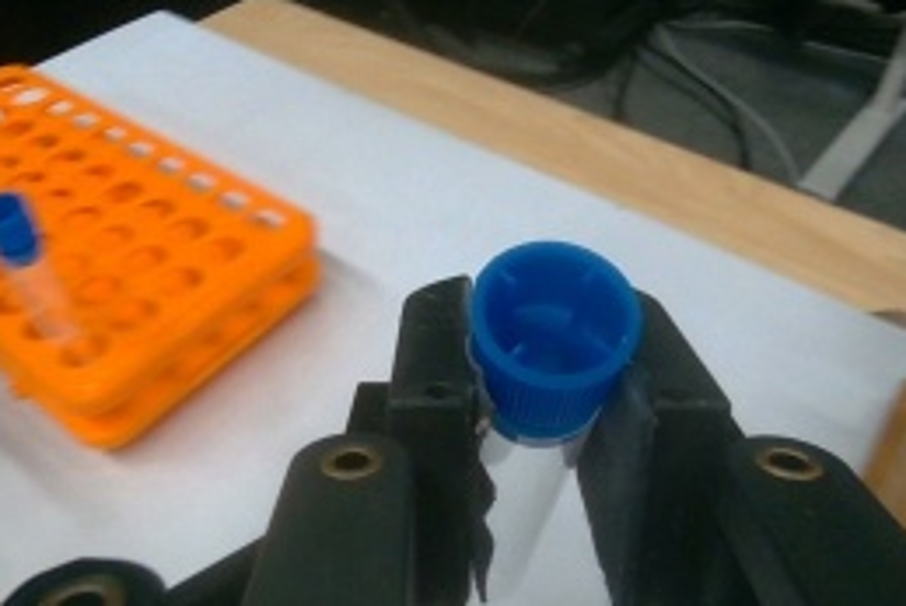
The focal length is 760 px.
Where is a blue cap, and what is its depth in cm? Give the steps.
Location: (557, 310)
Opposite edges: (554, 243), (554, 439)
Apparent size = 439 − 243 = 196 px
Actual size ≈ 2.3 cm
Distance from the camera = focal length × actual size / apparent size = 760 × 2.3 / 196 = 8.9 cm
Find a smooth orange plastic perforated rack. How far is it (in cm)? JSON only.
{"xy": [180, 257], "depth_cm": 31.0}
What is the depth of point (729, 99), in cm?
163.7
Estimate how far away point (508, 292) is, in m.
0.09
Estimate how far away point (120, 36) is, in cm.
54.6
